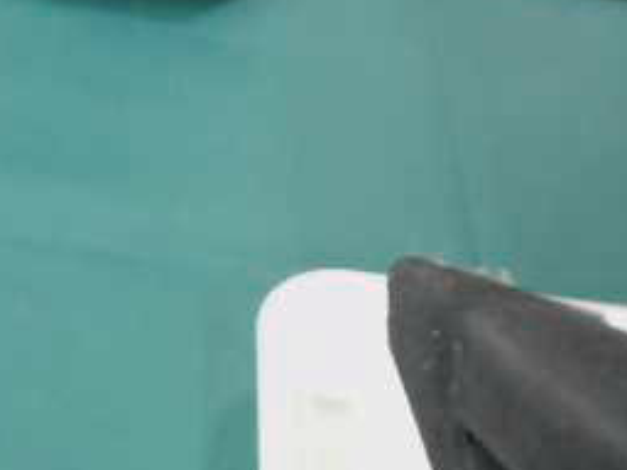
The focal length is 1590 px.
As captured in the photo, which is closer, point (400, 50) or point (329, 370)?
point (329, 370)

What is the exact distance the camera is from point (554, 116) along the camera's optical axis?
722 millimetres

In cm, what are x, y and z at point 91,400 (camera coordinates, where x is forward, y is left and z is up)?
(52.7, 7.4, -5.5)

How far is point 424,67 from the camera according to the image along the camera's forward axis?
0.735 m

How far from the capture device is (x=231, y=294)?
1.913ft

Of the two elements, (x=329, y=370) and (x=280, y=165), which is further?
(x=280, y=165)

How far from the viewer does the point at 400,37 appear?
75.0 cm

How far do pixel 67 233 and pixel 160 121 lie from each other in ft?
0.285

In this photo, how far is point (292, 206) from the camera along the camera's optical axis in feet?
2.073

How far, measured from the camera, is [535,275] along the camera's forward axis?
0.629m

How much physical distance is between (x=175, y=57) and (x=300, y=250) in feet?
0.439

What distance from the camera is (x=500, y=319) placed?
0.412 ft

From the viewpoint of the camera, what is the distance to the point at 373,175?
2.163ft

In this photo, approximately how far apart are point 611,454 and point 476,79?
0.642 m

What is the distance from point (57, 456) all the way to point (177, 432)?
0.042 metres

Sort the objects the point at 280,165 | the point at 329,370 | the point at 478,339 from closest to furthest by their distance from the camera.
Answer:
the point at 478,339 < the point at 329,370 < the point at 280,165

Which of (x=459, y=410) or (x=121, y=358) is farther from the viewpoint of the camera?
(x=121, y=358)

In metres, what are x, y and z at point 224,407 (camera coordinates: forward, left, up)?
(0.537, 0.030, -0.058)

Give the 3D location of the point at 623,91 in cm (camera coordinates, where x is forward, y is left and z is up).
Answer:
(75.2, -14.3, 6.6)

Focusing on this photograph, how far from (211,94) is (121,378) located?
0.601ft

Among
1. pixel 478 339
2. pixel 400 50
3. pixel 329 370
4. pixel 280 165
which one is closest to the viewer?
pixel 478 339

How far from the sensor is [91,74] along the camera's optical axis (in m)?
0.676
